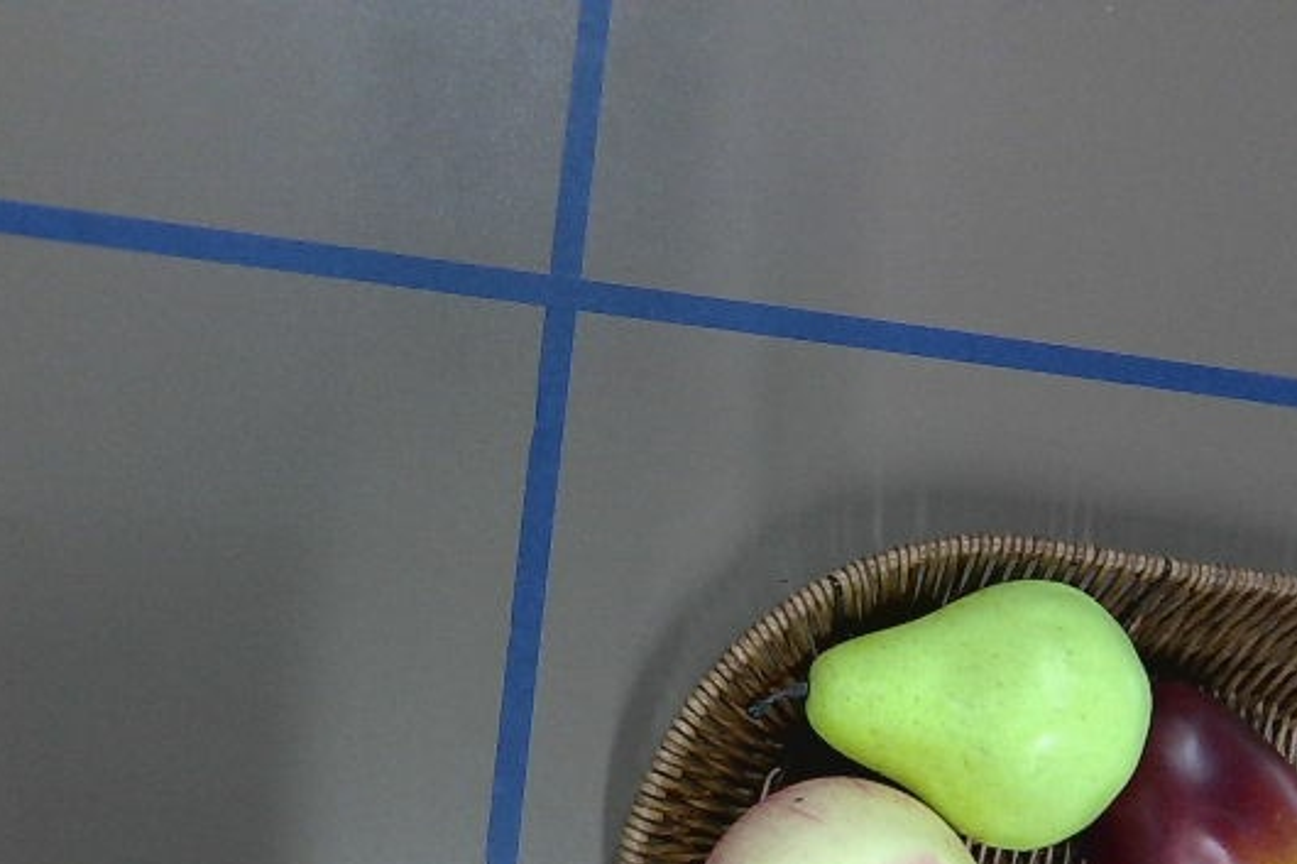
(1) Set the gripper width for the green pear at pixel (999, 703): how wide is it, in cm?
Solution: Something like 7.7 centimeters.
